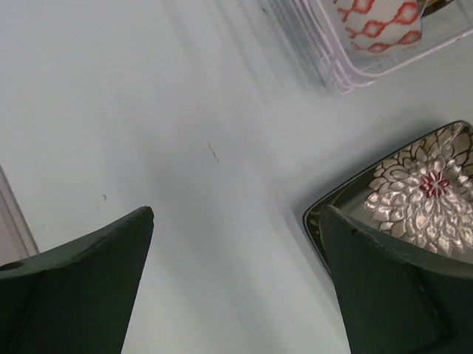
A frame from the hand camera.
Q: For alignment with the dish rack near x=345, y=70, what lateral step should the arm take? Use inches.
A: Right by 4.8 inches
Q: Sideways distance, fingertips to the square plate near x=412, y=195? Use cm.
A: Right by 18.8 centimeters
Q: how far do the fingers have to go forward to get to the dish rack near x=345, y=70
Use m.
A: 0.214 meters
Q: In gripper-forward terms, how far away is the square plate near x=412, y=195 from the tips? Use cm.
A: 9.9 centimeters
